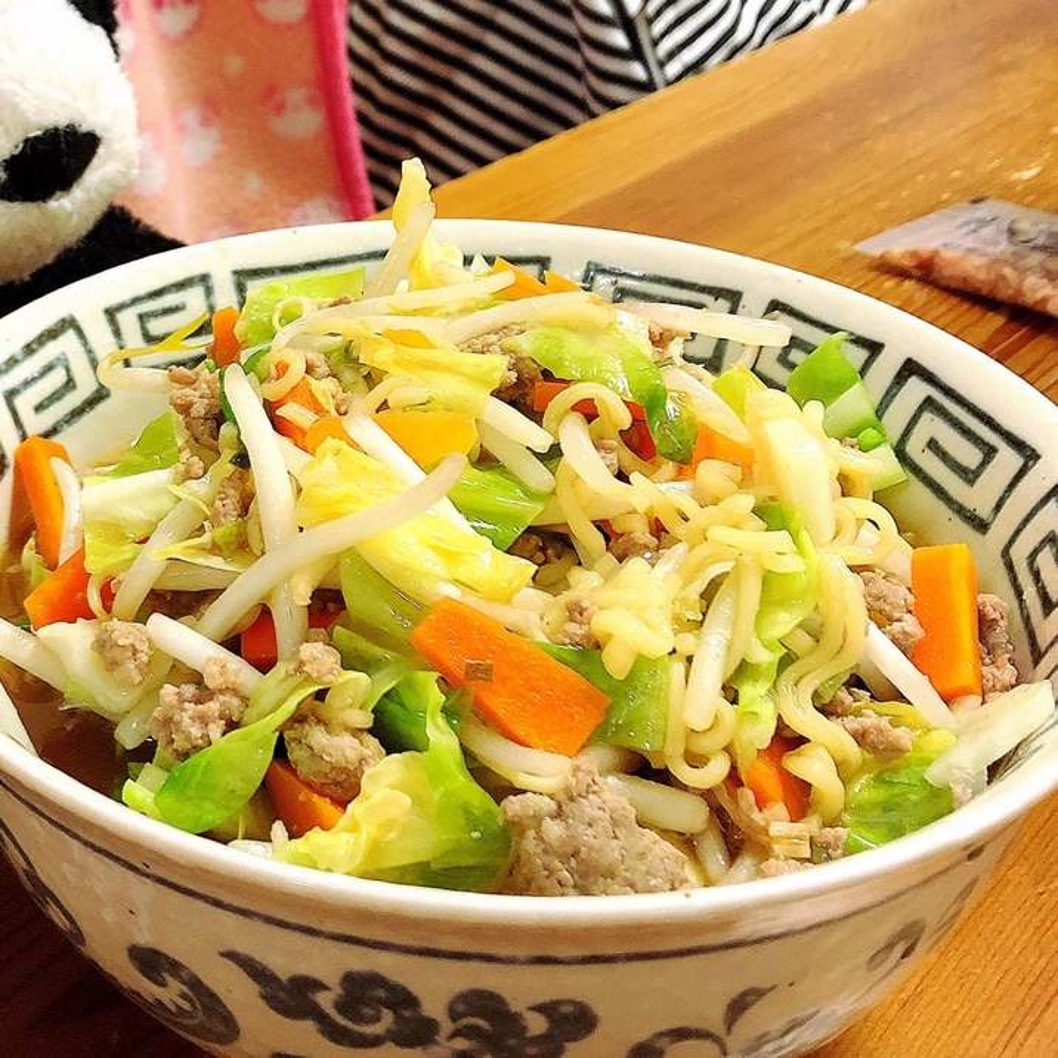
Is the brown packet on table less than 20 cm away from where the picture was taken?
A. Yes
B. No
B

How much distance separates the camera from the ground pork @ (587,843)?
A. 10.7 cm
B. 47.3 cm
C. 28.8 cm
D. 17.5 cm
C

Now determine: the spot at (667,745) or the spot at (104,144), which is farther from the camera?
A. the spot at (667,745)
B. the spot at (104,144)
B

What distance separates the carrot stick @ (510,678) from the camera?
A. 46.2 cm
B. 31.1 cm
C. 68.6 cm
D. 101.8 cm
B

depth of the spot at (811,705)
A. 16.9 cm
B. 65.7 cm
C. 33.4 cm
C

